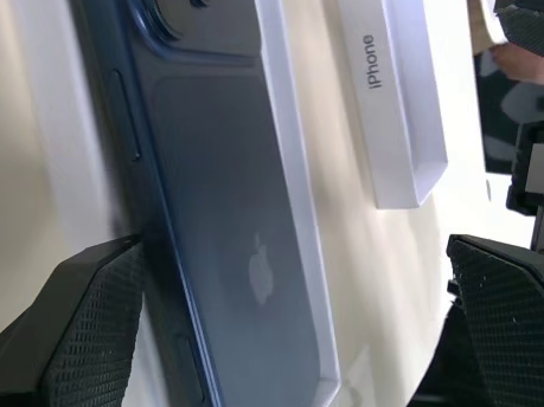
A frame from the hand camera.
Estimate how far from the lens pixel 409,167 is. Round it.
27 cm
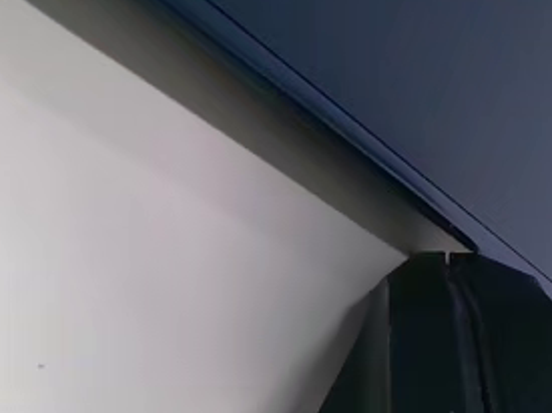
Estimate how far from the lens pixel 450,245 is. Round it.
9 cm
